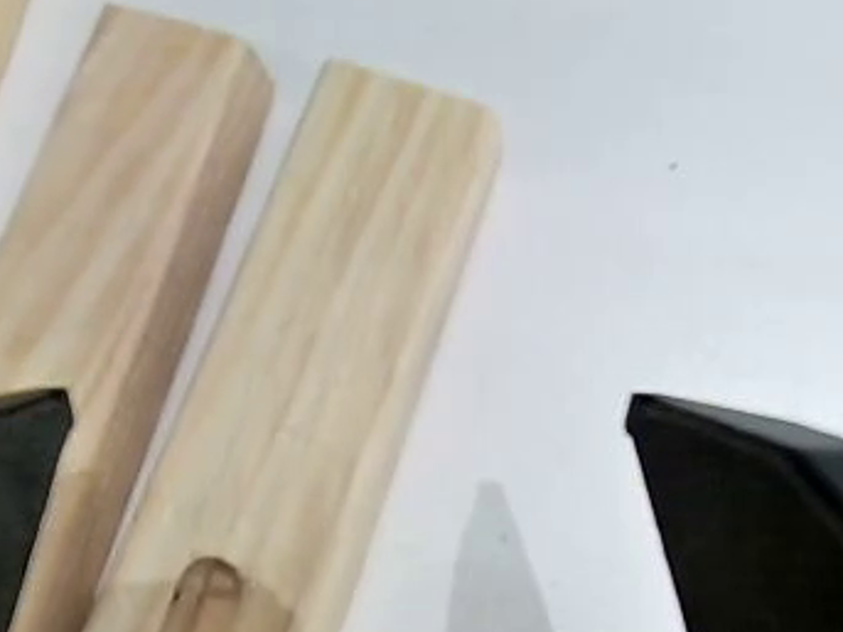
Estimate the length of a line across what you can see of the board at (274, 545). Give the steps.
Real span ≈ 3.7 cm
Opposite edges: (146, 493), (355, 579)
Span in the image = √((355 − 146)² + (579 − 493)²) = 226 px
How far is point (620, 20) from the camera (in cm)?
16.3
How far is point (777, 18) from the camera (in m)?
0.16
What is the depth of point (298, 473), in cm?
12.0
